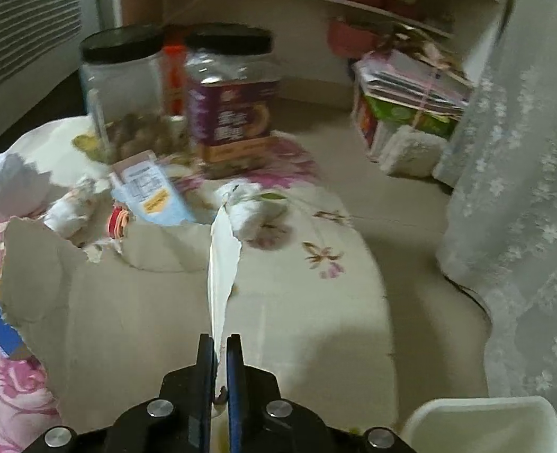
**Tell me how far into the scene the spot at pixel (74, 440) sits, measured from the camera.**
About 0.052 meters

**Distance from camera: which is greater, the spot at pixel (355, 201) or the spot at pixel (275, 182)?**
The spot at pixel (355, 201)

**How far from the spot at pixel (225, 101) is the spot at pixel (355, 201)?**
About 0.577 meters

